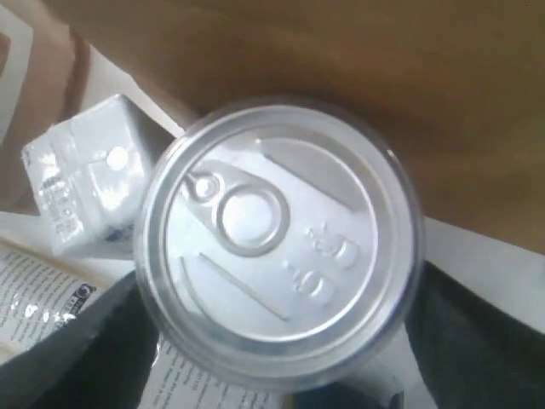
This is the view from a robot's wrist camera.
* **breadth of the silver lid:** 69 mm.
